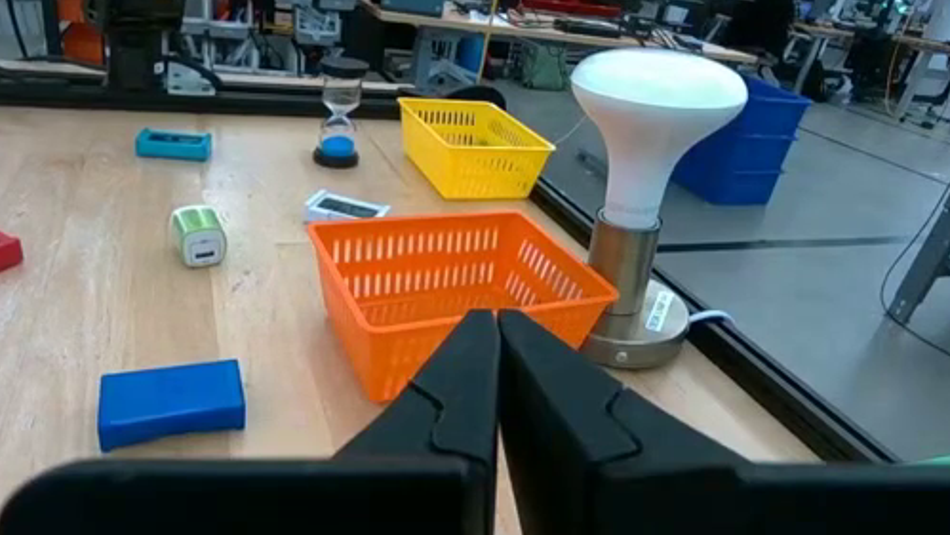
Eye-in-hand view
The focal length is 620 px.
What's the lateral misalignment of the blue block at (183, 398) relative to the jaws (millimetres)? Use a full sentence. The side-to-side move that centers the gripper on the blue block at (183, 398) is 122 mm left.
How far should the fingers shift up or down, in the wrist frame, to be in line with the blue block at (183, 398) (millimetres)? Use a full sentence. In the tool frame, the up-or-down offset from the tool line to the blue block at (183, 398) is 115 mm down.
the orange tray at (415, 271) less than 400 mm from the end effector fingertips yes
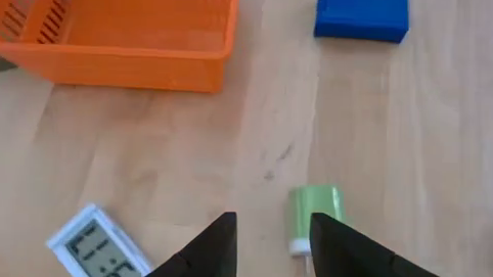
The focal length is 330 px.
What's the lateral misalignment of the grey display at (97, 254) relative to the jaws (millimetres)? Use a full sentence. The side-to-side move that centers the gripper on the grey display at (97, 254) is 93 mm left.
How far should the fingers shift up or down, in the wrist frame, to be in line with the orange tray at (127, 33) (millimetres)? Use a full sentence. In the tool frame, the up-or-down offset from the tool line to the orange tray is 65 mm up.
